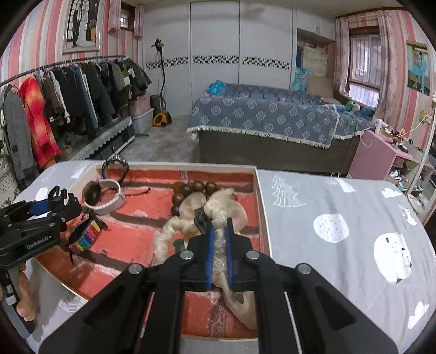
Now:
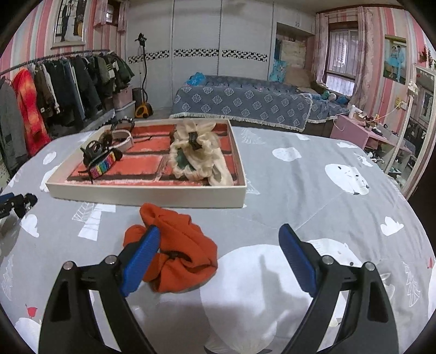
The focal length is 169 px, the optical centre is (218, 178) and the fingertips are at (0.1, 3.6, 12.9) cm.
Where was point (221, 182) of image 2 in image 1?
[243, 305]
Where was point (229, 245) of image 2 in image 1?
out of view
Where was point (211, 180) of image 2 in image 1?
[227, 300]
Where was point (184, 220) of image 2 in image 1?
out of view
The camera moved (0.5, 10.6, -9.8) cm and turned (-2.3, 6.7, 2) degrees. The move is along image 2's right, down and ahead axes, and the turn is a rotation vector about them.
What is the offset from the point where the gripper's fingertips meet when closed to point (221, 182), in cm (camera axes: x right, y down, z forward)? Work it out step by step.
Same point in image 1: (243, 305)
Lens distortion: too large to triangulate
Estimated depth: about 22.6 cm
Right of the camera = (x - centre x) * depth / focal length = (221 - 218) * 22.6 / 169 = 0.4 cm
Down from the camera = (y - centre y) * depth / focal length = (182 - 178) * 22.6 / 169 = 0.5 cm
From the fingertips = (right, down, depth) - fingertips = (0.4, 0.5, 22.6) - (0.1, 3.6, 12.9) = (0.3, -3.1, 9.7) cm
Would the fingertips close on that exact spot? no
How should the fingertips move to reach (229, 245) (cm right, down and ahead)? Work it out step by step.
Same point in image 1: out of view, so can't triangulate
Estimated depth: about 16.3 cm
Right of the camera: about 1.1 cm
Down from the camera: about 6.9 cm
From the fingertips = (right, down, depth) - fingertips = (1.1, 6.9, 16.3) - (0.1, 3.6, 12.9) = (1.0, 3.3, 3.4) cm
Would the fingertips close on that exact spot? no
